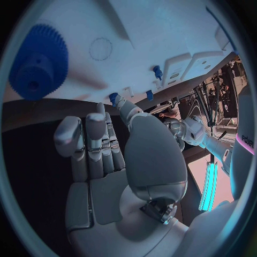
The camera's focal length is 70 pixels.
Input: Give me the range from the camera to point x=118, y=53.
Output: 6.5 cm
Input: Give me the range from the camera to point x=124, y=75.
Output: 11.0 cm
Input: Give me the range from the camera to point x=91, y=53.
Output: 5.2 cm
Input: Give me the range from the camera to point x=68, y=85.
Output: 7.2 cm
Input: Give me the range from the camera to point x=72, y=73.
Output: 6.0 cm
Input: Give me the range from the camera to point x=141, y=92.
Output: 21.4 cm
Input: Point x=99, y=93 is how far from the camera?
Output: 13.2 cm
Input: need distance point x=99, y=93 to point x=68, y=85
Output: 6.6 cm
